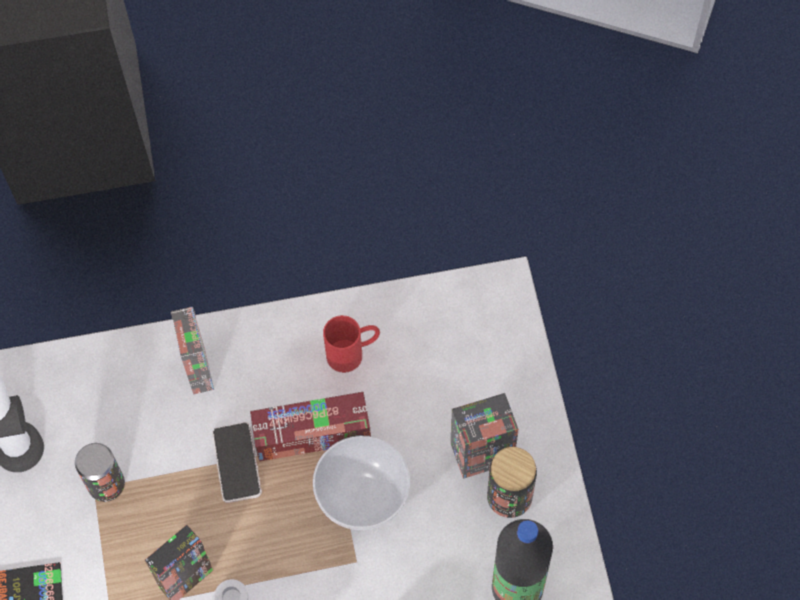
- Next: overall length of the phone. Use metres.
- 0.14 m
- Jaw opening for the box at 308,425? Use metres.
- 0.09 m
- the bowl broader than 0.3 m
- Nope
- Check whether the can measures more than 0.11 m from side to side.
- Nope
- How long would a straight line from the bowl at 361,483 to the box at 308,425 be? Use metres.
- 0.14 m
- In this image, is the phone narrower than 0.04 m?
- Nope
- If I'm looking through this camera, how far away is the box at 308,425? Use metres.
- 2.81 m
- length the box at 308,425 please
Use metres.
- 0.20 m
